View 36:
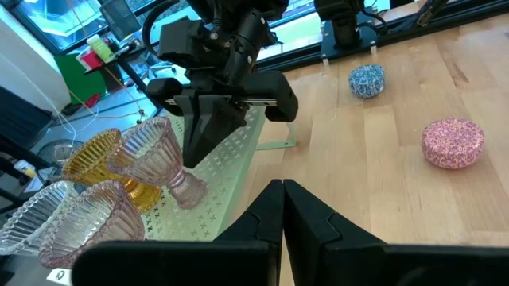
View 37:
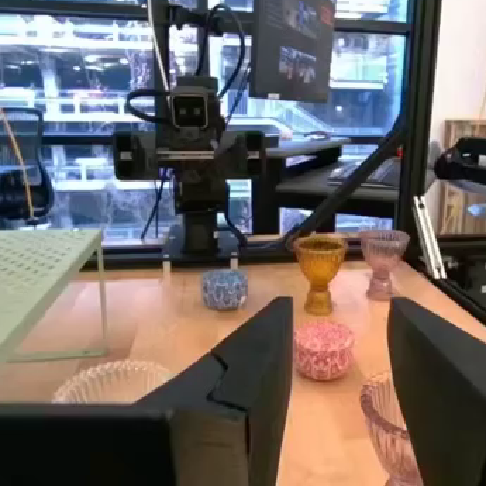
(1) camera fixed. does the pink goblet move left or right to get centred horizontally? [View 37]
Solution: left
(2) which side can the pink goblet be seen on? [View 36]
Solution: left
